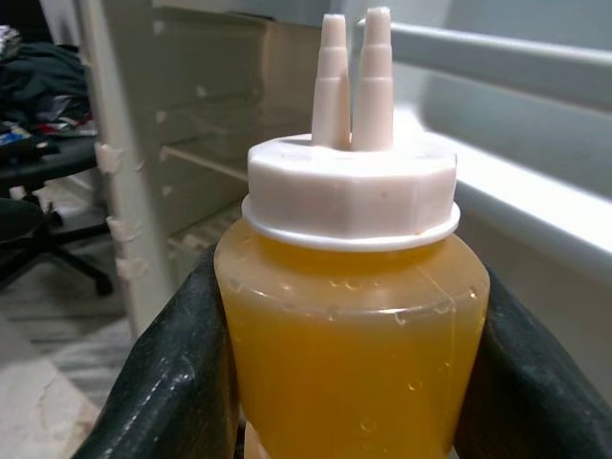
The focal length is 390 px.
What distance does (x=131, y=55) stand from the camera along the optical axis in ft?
1.788

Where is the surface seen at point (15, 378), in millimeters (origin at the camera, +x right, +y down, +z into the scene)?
(-714, 378, 963)

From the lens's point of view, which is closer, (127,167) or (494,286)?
(494,286)

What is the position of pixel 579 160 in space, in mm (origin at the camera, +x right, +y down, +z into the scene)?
(119, -29, 165)

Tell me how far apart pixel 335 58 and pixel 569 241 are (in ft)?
0.348

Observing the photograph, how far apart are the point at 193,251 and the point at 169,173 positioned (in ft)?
0.463

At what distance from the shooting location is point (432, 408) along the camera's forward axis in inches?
2.40

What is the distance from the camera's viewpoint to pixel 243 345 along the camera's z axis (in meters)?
0.063

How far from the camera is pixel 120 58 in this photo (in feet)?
1.751

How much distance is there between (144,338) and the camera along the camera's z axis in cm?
6.0

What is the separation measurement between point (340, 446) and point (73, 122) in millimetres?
1210

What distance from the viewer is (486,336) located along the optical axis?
61 mm

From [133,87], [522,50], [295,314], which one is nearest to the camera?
[295,314]

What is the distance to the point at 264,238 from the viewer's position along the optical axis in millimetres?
65

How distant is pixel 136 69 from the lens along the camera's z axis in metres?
0.557

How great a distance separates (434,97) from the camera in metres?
0.215

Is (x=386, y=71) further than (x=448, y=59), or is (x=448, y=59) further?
(x=448, y=59)

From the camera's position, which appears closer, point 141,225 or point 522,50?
point 522,50

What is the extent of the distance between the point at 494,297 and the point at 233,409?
0.049m

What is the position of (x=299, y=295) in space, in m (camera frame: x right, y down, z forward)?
(-0.001, 0.010, 0.057)

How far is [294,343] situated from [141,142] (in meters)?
0.622

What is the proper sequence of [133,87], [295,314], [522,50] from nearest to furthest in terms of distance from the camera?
[295,314]
[522,50]
[133,87]
